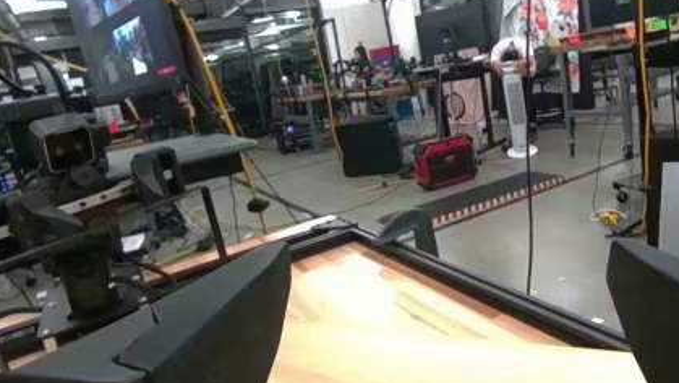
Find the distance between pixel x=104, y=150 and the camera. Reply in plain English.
Estimated at 2.0 feet.
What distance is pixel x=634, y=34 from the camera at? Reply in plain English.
The depth is 8.0 feet.
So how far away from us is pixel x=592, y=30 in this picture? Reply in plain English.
9.0 feet.
